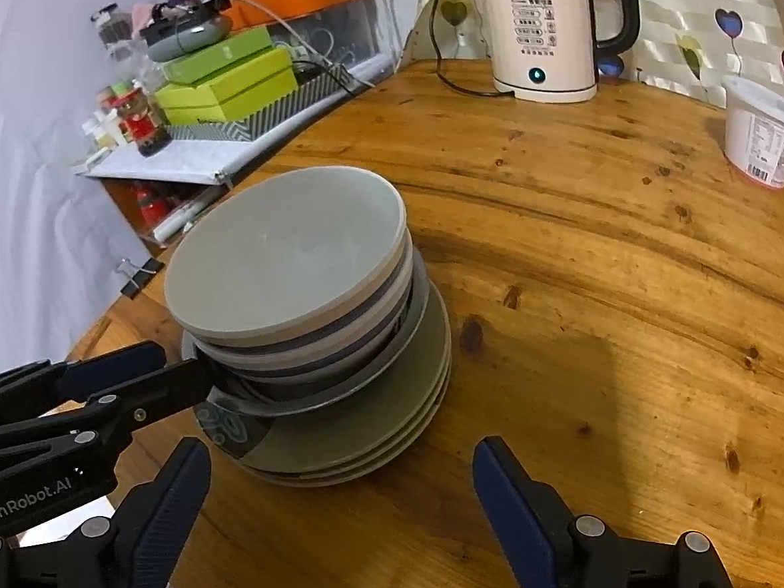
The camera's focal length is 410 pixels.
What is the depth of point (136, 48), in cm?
63.7
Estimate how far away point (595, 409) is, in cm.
18.0
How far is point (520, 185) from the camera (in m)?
0.305
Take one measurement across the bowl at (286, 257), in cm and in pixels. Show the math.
Real size ≈ 10.6 cm
Edge pixels: (170, 312), (402, 201)
Size in the image = √((402 - 170)² + (312 - 201)²) = 257 px
